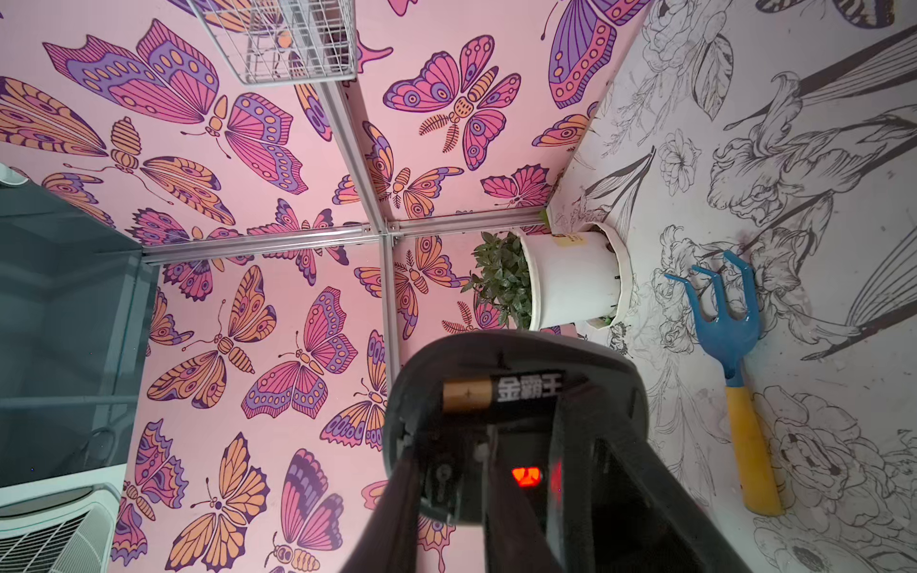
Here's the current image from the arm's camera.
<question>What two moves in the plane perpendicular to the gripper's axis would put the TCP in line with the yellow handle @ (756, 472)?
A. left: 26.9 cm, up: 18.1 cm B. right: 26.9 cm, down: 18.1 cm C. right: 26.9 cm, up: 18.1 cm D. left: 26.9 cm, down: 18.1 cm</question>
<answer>B. right: 26.9 cm, down: 18.1 cm</answer>
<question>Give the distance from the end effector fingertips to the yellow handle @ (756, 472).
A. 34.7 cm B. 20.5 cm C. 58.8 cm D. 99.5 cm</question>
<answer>A. 34.7 cm</answer>
